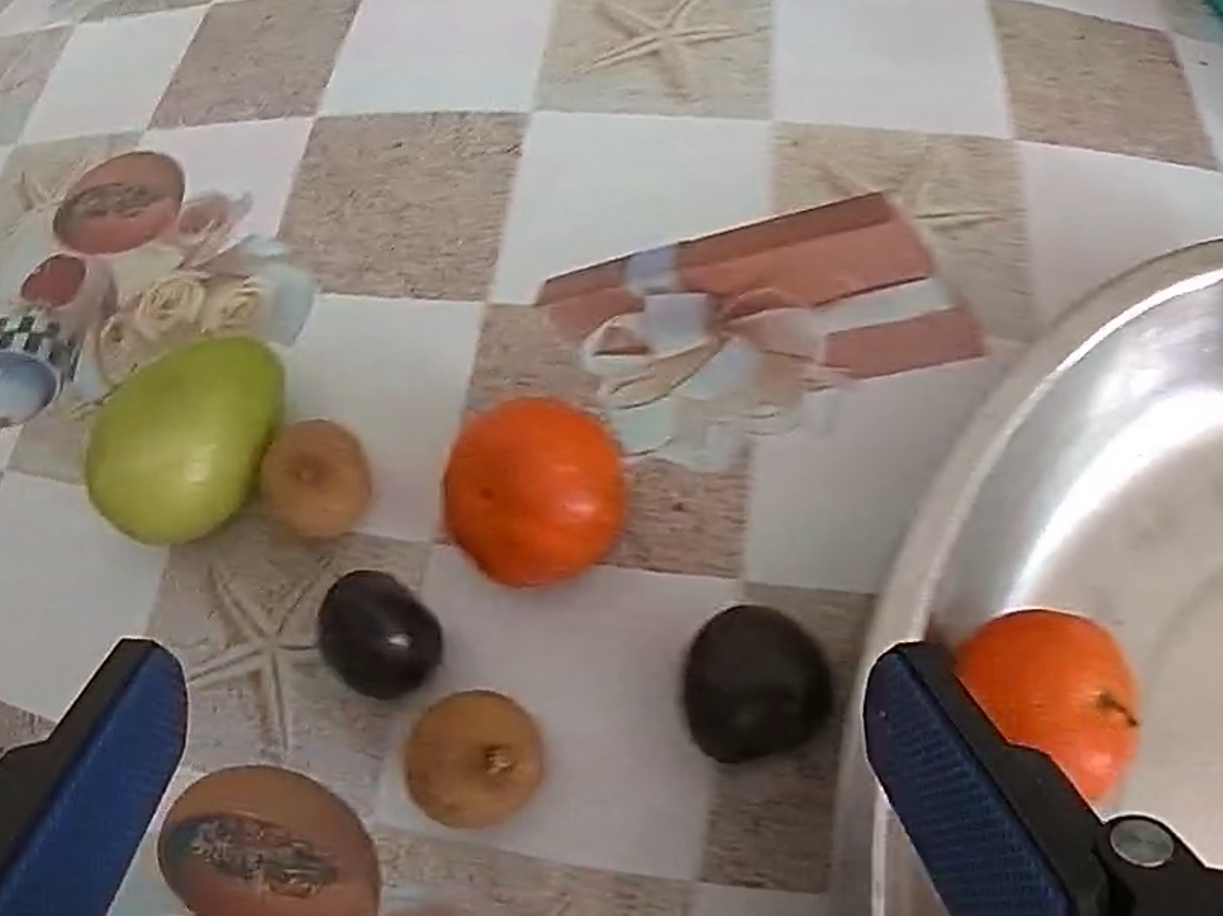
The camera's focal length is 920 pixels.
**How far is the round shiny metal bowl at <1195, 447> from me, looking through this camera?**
Maybe 16.7 cm.

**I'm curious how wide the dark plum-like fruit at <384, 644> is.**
I'd say 2.6 cm.

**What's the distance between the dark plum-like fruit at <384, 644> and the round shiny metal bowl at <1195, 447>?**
roughly 18.2 cm

